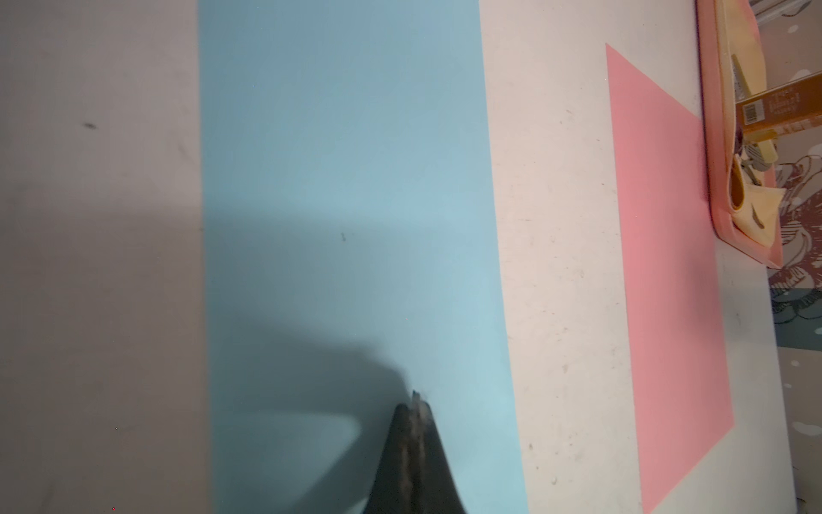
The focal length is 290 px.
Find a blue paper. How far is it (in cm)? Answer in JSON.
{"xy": [355, 293], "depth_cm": 9.2}
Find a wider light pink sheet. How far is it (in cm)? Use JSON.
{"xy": [683, 407], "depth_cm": 22.4}
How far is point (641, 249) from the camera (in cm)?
20.6
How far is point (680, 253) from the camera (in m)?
0.25
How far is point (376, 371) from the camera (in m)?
0.09
